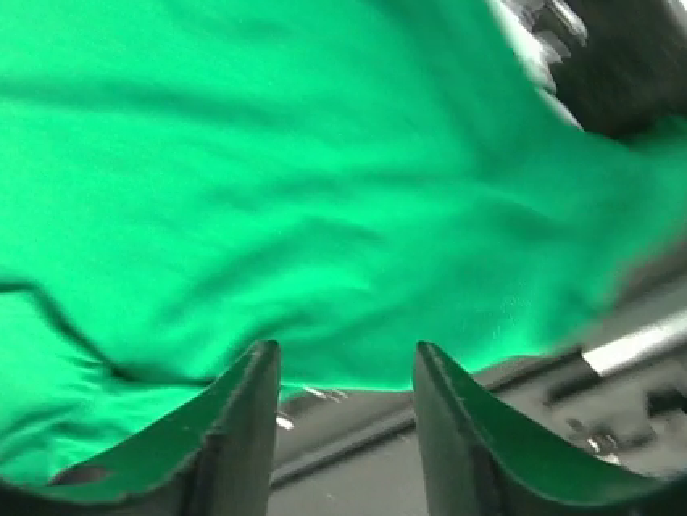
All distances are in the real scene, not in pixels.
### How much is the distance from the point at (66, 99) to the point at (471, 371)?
0.219 meters

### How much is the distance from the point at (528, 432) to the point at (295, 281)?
0.220 meters

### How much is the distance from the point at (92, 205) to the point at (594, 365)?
0.248 meters

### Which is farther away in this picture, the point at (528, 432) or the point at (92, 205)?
The point at (92, 205)

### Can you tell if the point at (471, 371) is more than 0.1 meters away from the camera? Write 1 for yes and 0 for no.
1

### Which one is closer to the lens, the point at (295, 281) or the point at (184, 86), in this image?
The point at (184, 86)

